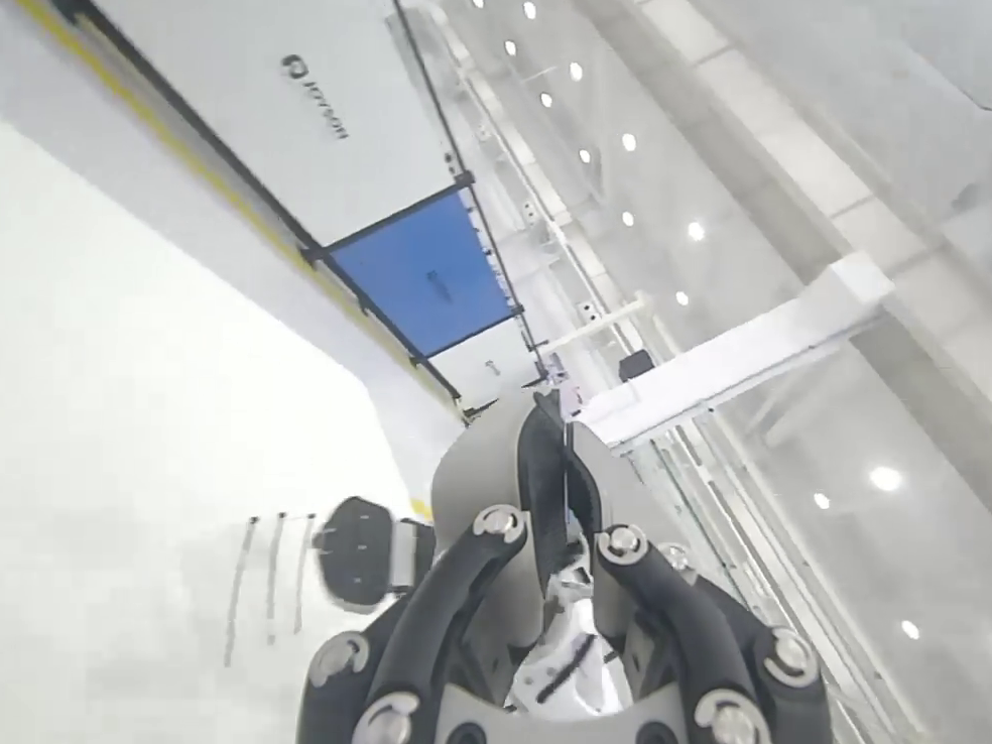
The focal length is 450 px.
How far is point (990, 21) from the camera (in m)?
2.03
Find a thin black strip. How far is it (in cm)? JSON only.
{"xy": [464, 180], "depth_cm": 256.8}
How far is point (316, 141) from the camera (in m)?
2.11
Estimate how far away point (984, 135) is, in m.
2.29
